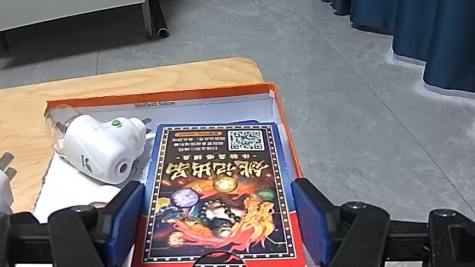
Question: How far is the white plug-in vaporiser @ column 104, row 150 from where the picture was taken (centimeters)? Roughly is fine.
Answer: 32 centimeters.

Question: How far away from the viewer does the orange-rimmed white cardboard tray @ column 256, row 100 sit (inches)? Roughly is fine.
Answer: 15 inches.

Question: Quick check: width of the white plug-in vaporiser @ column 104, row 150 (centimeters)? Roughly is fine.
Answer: 5 centimeters.

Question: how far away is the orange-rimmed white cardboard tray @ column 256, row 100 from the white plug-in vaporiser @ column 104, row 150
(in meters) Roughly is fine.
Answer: 0.15 meters.

